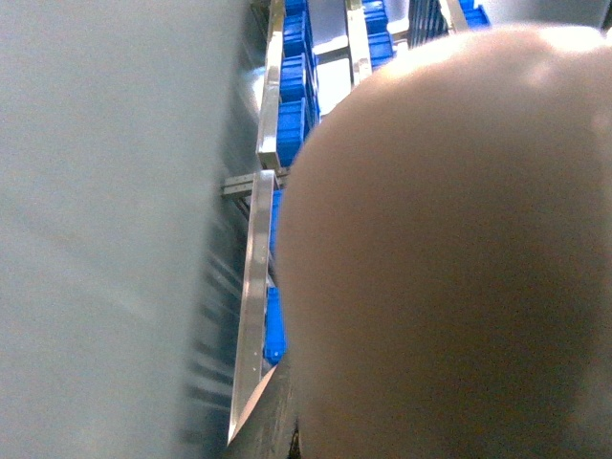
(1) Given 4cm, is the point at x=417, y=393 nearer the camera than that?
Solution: no
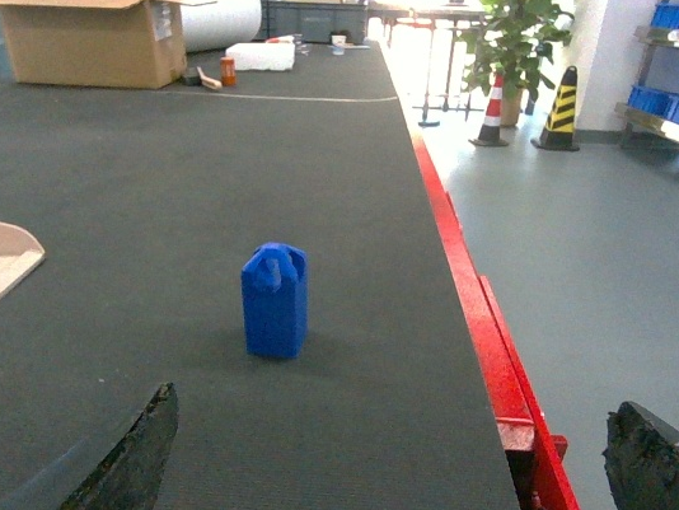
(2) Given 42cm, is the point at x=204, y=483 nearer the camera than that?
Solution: yes
